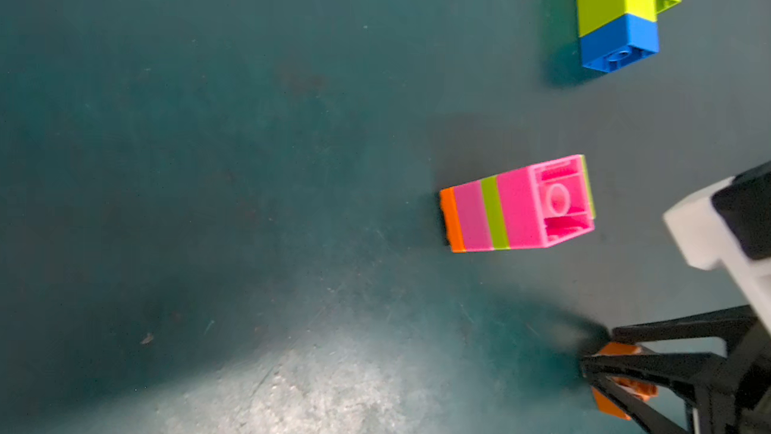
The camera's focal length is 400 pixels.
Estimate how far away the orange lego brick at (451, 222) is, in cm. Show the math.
True size ≈ 3.1 cm
Endpoints: (445, 189), (458, 252)
Size in pixels = √((458 - 445)² + (252 - 189)²) = 64 px
Depth = focal length × true size / size in pixels = 400 × 3.1 / 64 = 19.4 cm
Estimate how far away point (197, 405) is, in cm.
15.6
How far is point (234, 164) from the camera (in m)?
0.166
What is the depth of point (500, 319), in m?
0.223
